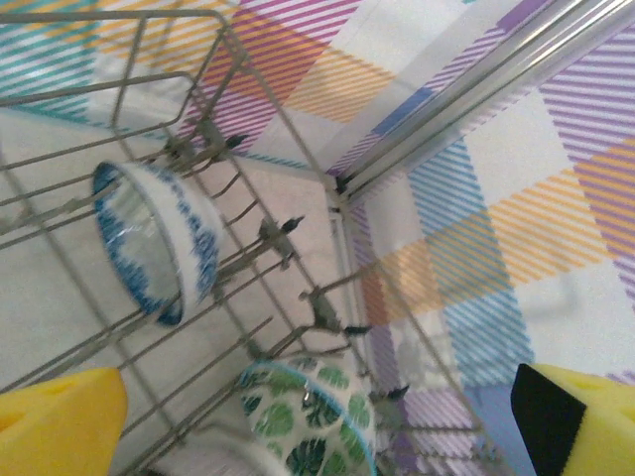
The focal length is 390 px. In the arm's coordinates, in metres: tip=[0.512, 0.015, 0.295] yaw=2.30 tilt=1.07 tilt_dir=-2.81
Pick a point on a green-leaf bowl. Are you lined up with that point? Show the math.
Green-leaf bowl: at (306, 428)
Where the gripper would land if it went straight down: (113, 426)
Error right in the image ≈ 0.099 m
Error up in the image ≈ -0.003 m
Image right, in the arm's axes = (cos(yaw), sin(yaw)) = (cos(2.30), sin(2.30)) = (-0.666, 0.746)
Image up, in the arm's axes = (-sin(yaw), cos(yaw)) = (-0.746, -0.666)
Move = error right × image right + error up × image up = 0.099 × (-0.666, 0.746) + (-0.003) × (-0.746, -0.666) = (-0.064, 0.076) m
New position = tip + move = (0.512, 0.015) + (-0.064, 0.076) = (0.448, 0.091) m
Length of the move = √((-0.064)² + 0.076²) = 0.099 m
Lined up (within 0.02 m)? 0.099 ≥ 0.02, so no
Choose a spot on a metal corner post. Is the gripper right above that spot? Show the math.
Metal corner post: at (476, 94)
Where the gripper would land if it went straight down: (113, 426)
Error right in the image ≈ 0.246 m
Error up in the image ≈ 0.307 m
Image right, in the arm's axes = (cos(yaw), sin(yaw)) = (cos(2.30), sin(2.30)) = (-0.666, 0.746)
Image up, in the arm's axes = (-sin(yaw), cos(yaw)) = (-0.746, -0.666)
Move = error right × image right + error up × image up = 0.246 × (-0.666, 0.746) + 0.307 × (-0.746, -0.666) = (-0.393, -0.021) m
New position = tip + move = (0.512, 0.015) + (-0.393, -0.021) = (0.119, -0.006) m
Length of the move = √((-0.393)² + (-0.021)²) = 0.394 m
Lined up (within 0.02 m)? 0.394 ≥ 0.02, so no
